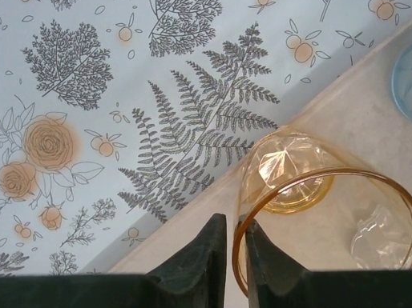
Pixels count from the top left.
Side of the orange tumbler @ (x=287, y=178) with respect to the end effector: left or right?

right

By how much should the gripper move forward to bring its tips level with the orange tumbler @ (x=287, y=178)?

approximately 5.9 cm

